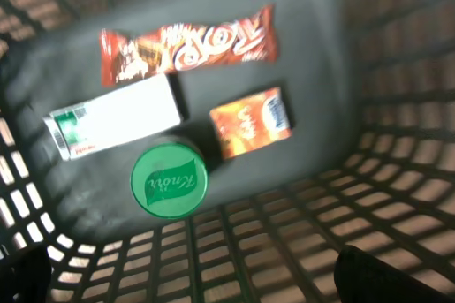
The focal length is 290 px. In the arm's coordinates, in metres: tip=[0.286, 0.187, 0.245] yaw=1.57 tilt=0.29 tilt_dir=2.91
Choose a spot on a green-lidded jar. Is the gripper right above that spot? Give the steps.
Green-lidded jar: at (170, 175)
Where the gripper would land: (182, 171)
Offset right in the image ≈ -0.010 m
Offset up in the image ≈ -0.003 m
Image right, in the arm's axes = (cos(yaw), sin(yaw)) = (cos(1.57), sin(1.57)) = (0.001, 1.000)
Image up, in the arm's axes = (-sin(yaw), cos(yaw)) = (-1.000, 0.001)
Move = offset right · image right + offset up · image up = -0.010 · (0.001, 1.000) + (-0.003) · (-1.000, 0.001) = (0.003, -0.010) m
Target = tip + move = (0.286, 0.187) + (0.003, -0.010) = (0.289, 0.177) m
Distance to move = √(0.003² + (-0.010)²) = 0.010 m
Lined up (within 0.02 m)? 0.010 < 0.02, so yes
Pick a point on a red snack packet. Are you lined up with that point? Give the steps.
Red snack packet: at (185, 45)
Where the gripper would land: (182, 171)
Offset right in the image ≈ 0.005 m
Offset up in the image ≈ 0.112 m
Image right, in the arm's axes = (cos(yaw), sin(yaw)) = (cos(1.57), sin(1.57)) = (0.001, 1.000)
Image up, in the arm's axes = (-sin(yaw), cos(yaw)) = (-1.000, 0.001)
Move = offset right · image right + offset up · image up = 0.005 · (0.001, 1.000) + 0.112 · (-1.000, 0.001) = (-0.112, 0.005) m
Target = tip + move = (0.286, 0.187) + (-0.112, 0.005) = (0.174, 0.192) m
Distance to move = √((-0.112)² + 0.005²) = 0.112 m
Lined up (within 0.02 m)? 0.112 ≥ 0.02, so no
